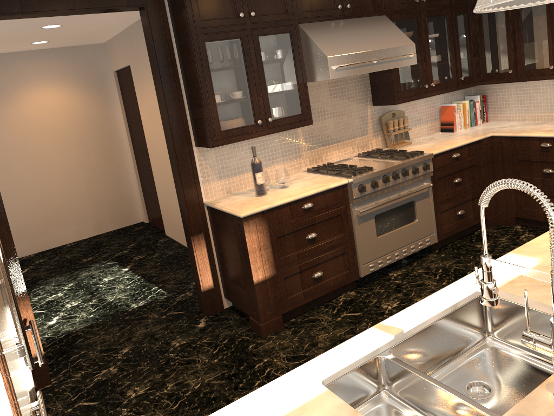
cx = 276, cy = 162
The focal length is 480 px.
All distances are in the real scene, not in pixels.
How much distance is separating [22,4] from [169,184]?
290 cm

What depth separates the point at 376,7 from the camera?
4.10 m

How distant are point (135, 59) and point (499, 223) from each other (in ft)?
14.2

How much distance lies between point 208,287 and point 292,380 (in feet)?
8.21

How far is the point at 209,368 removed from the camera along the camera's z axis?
10.1 ft

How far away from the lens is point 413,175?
3972 mm

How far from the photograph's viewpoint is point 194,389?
2.89 metres

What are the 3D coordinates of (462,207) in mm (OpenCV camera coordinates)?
(1726, 417, 4435)

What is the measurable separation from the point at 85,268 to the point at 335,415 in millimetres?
4811

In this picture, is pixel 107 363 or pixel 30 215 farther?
pixel 30 215

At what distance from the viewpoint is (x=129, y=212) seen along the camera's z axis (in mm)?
6929

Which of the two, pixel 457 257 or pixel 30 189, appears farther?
pixel 30 189

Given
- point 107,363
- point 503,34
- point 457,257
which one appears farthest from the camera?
point 503,34

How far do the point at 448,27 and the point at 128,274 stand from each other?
13.3 feet

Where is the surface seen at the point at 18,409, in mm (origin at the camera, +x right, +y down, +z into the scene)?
(-680, 648, 1255)

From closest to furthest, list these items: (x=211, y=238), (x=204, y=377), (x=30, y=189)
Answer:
(x=204, y=377), (x=211, y=238), (x=30, y=189)

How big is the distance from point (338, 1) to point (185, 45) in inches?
53.4

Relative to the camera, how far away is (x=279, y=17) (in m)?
3.61

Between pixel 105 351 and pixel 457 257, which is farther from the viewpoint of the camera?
pixel 457 257

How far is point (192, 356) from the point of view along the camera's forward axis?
3.25m

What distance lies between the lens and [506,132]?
4.46 meters

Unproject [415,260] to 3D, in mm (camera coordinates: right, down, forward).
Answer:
(1213, 854, 4190)

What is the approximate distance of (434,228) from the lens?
165 inches
